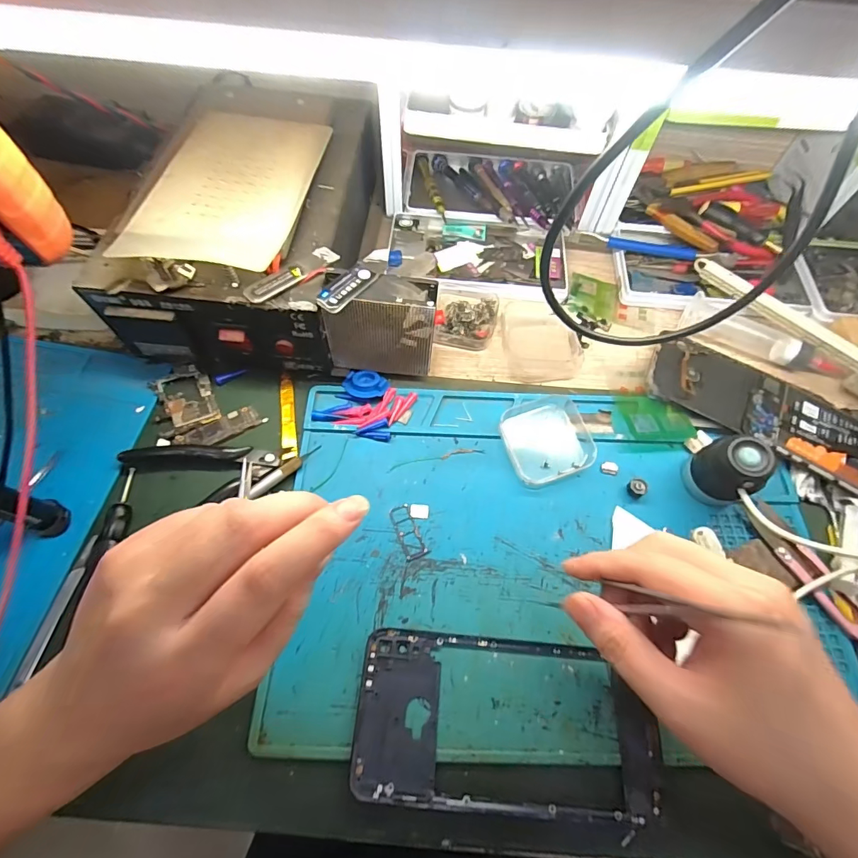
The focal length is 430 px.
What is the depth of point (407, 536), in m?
0.300
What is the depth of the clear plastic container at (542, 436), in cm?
33.5
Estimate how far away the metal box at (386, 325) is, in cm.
32.7
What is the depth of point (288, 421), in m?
0.338
